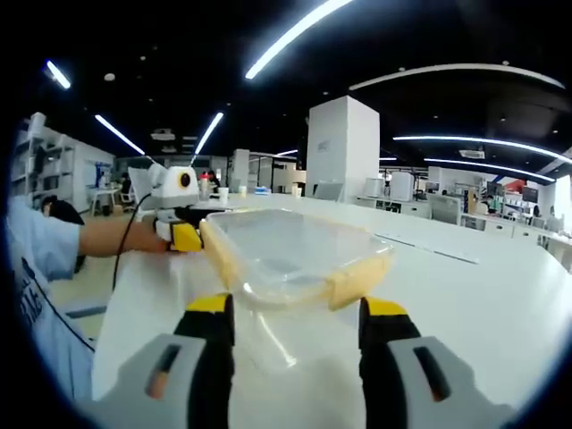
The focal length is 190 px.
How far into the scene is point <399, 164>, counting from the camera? It's about 5.31 metres away.
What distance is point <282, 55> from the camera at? The camera is 2.04 metres from point <282, 55>.
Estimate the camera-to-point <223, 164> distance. About 5.57 metres from the camera.
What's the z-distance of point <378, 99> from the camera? The depth is 2.92 metres.
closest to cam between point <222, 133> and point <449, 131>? Point <449, 131> is the nearer one.
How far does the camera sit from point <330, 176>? That's 3.28 metres.
